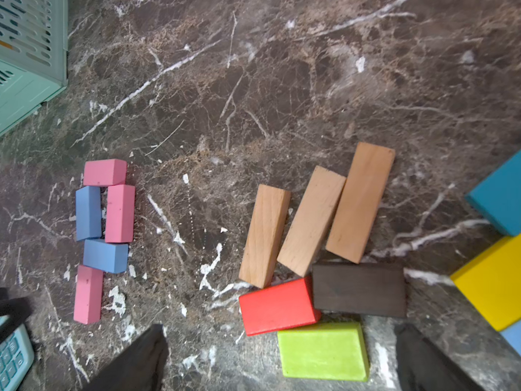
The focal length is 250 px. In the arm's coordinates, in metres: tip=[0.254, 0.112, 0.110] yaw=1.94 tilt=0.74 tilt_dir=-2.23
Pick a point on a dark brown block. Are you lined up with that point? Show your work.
Dark brown block: at (359, 289)
Going straight down, the gripper lands at: (334, 294)
Offset right in the image ≈ 0.017 m
Offset up in the image ≈ 0.004 m
Image right, in the arm's axes = (cos(yaw), sin(yaw)) = (cos(1.94), sin(1.94)) = (-0.361, 0.933)
Image up, in the arm's axes = (-sin(yaw), cos(yaw)) = (-0.933, -0.361)
Move = offset right × image right + offset up × image up = 0.017 × (-0.361, 0.933) + 0.004 × (-0.933, -0.361) = (-0.010, 0.014) m
New position = tip + move = (0.254, 0.112) + (-0.010, 0.014) = (0.244, 0.126) m
Length of the move = √((-0.010)² + 0.014²) = 0.017 m
Lined up (within 0.02 m)? 0.017 < 0.02, so yes
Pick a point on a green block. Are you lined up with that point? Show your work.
Green block: at (323, 353)
Going straight down, the gripper lands at: (334, 294)
Offset right in the image ≈ -0.009 m
Offset up in the image ≈ -0.037 m
Image right, in the arm's axes = (cos(yaw), sin(yaw)) = (cos(1.94), sin(1.94)) = (-0.361, 0.933)
Image up, in the arm's axes = (-sin(yaw), cos(yaw)) = (-0.933, -0.361)
Move = offset right × image right + offset up × image up = -0.009 × (-0.361, 0.933) + (-0.037) × (-0.933, -0.361) = (0.038, 0.005) m
New position = tip + move = (0.254, 0.112) + (0.038, 0.005) = (0.292, 0.117) m
Length of the move = √(0.038² + 0.005²) = 0.038 m
Lined up (within 0.02 m)? 0.038 ≥ 0.02, so no
